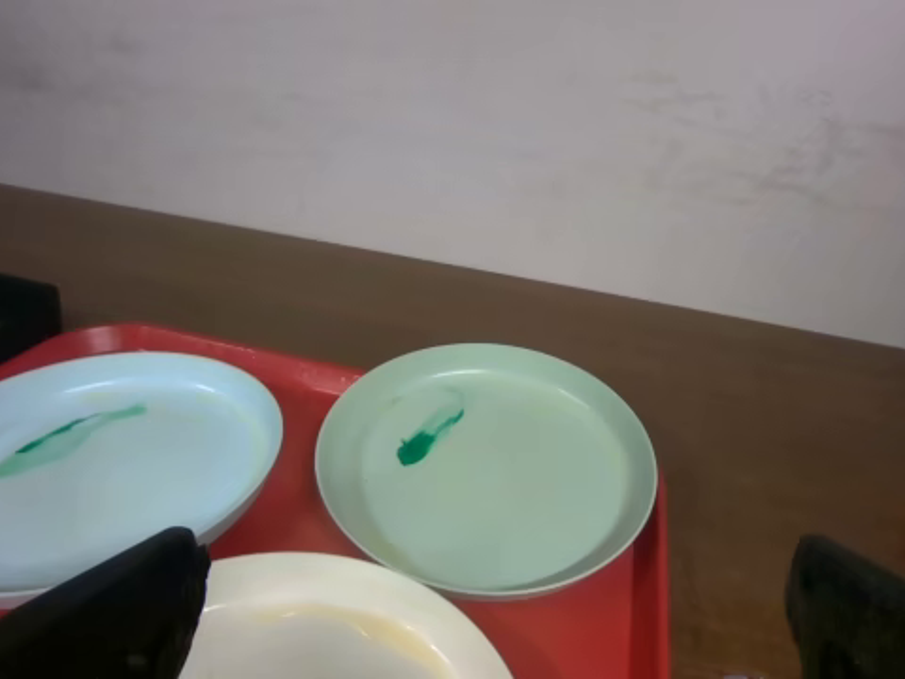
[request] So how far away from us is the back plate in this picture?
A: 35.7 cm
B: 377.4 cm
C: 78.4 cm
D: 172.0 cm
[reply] A
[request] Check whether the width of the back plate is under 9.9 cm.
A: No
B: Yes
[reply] A
